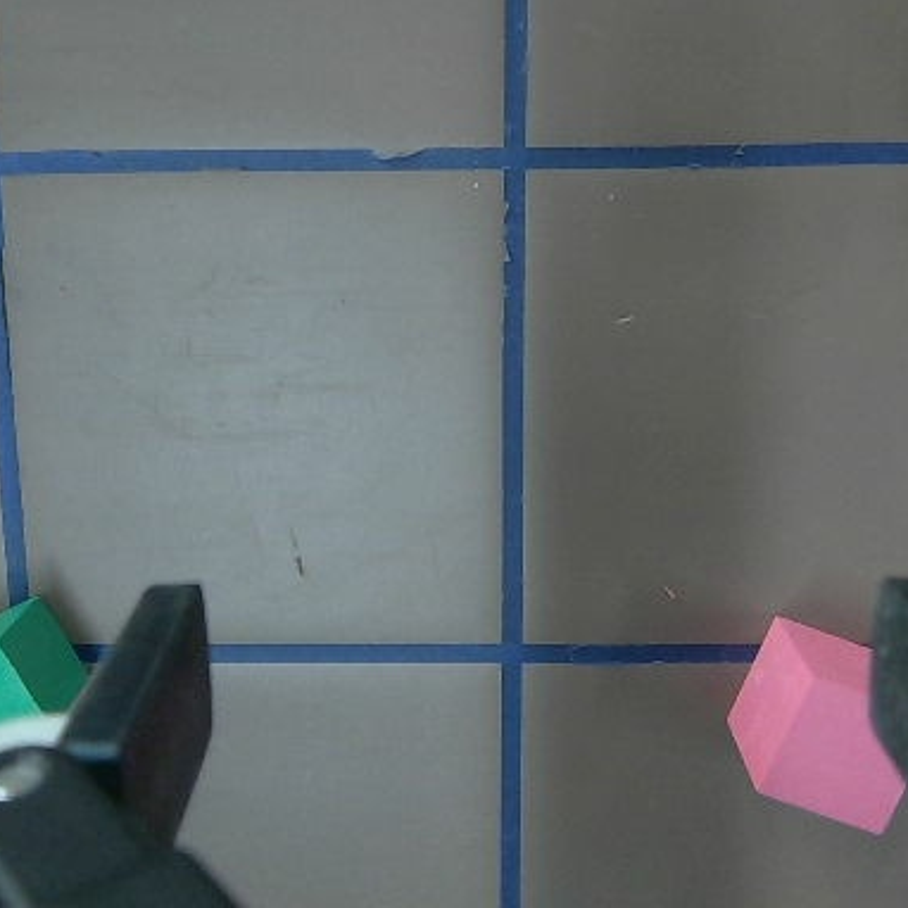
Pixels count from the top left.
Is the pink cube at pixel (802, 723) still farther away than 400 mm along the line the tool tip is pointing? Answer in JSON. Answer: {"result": false}
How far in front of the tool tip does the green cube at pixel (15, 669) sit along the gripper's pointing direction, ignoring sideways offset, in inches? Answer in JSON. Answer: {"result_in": 11.5}
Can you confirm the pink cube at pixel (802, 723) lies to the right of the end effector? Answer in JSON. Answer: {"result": true}
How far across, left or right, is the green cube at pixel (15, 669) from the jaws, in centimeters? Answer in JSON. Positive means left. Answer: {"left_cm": 21.2}
